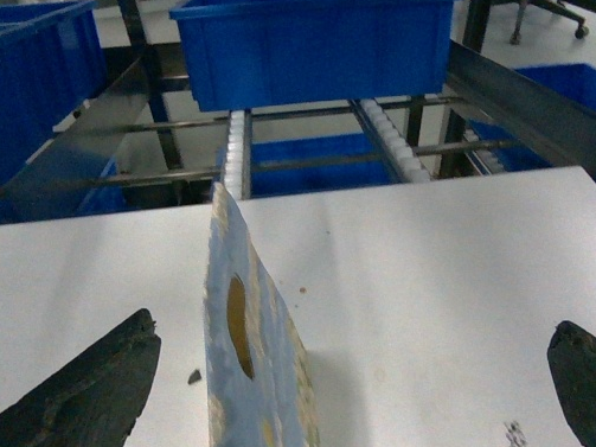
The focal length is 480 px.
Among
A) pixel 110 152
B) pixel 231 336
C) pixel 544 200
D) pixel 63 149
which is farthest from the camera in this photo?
pixel 110 152

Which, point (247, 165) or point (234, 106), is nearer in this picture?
point (247, 165)

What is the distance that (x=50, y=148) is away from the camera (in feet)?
1.931

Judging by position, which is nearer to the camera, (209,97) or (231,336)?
(231,336)

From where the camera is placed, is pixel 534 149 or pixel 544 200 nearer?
pixel 544 200

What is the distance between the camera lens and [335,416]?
29.0 cm

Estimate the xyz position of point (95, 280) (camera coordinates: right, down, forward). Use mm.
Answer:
(-164, 46, 386)

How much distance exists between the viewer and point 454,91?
0.903 metres

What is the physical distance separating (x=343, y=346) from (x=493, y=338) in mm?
105

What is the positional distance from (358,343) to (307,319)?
4.1 centimetres

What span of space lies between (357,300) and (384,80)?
0.582 meters

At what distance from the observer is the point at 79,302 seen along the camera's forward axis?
1.215 feet

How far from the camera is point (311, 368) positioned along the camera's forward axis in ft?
1.033

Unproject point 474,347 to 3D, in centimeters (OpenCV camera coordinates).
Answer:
(12.0, 8.5, 31.9)

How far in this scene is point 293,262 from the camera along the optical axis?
386 mm

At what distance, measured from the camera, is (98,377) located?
7.9cm

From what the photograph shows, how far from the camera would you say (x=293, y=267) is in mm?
381

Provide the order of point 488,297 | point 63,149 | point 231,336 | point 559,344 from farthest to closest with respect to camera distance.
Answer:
point 63,149 → point 488,297 → point 231,336 → point 559,344

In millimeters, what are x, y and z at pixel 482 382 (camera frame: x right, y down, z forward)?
(119, 102, 301)

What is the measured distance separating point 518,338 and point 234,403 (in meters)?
0.250

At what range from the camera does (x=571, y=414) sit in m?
0.093

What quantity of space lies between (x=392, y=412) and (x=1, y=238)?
0.365m

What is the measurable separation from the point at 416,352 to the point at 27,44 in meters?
0.723
